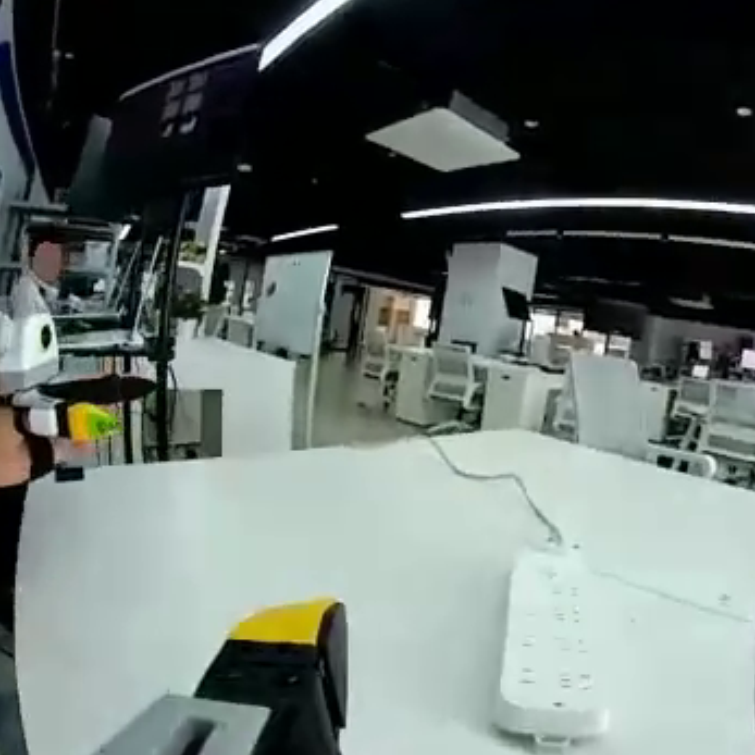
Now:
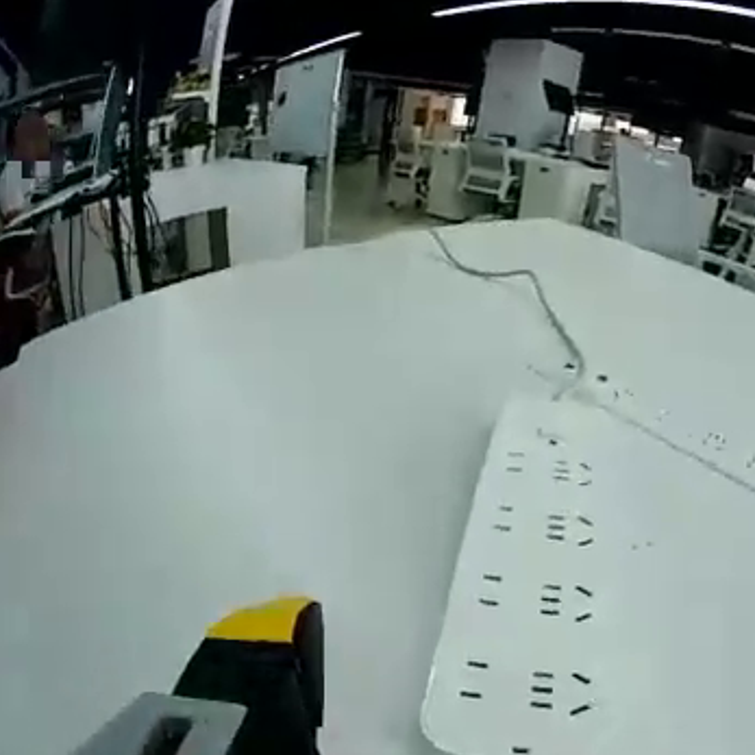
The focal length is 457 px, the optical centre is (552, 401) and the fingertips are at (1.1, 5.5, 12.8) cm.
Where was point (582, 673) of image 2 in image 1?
[588, 674]
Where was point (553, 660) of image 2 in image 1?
[571, 668]
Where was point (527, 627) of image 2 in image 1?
[552, 655]
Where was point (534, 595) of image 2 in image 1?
[553, 642]
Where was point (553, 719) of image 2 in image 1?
[574, 690]
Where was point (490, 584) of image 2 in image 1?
[528, 638]
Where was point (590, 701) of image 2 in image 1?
[594, 684]
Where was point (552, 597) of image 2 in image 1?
[563, 643]
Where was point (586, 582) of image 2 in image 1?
[582, 637]
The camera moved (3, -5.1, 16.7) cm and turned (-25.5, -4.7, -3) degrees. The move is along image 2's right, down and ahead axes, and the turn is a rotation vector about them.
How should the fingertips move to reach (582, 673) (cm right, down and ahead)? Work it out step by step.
Match in image 1: (588, 674)
Lens distortion: too large to triangulate
Depth ≈ 15.2 cm
Right of the camera ≈ 1.1 cm
Down from the camera ≈ 10.4 cm
From the fingertips = (right, down, depth) - fingertips = (1.1, 10.4, 15.2) - (1.1, 5.5, 12.8) = (0.0, 4.9, 2.4) cm
If I closed now, would that point be between the fingertips? no
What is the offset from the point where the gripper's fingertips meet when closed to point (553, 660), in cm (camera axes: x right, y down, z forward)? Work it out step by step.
Match in image 1: (571, 668)
Lens distortion: too large to triangulate
Depth ≈ 15.5 cm
Right of the camera ≈ 0.0 cm
Down from the camera ≈ 9.9 cm
From the fingertips = (right, down, depth) - fingertips = (0.0, 9.9, 15.5) - (1.1, 5.5, 12.8) = (-1.1, 4.4, 2.7) cm
If I closed now, would that point be between the fingertips? no
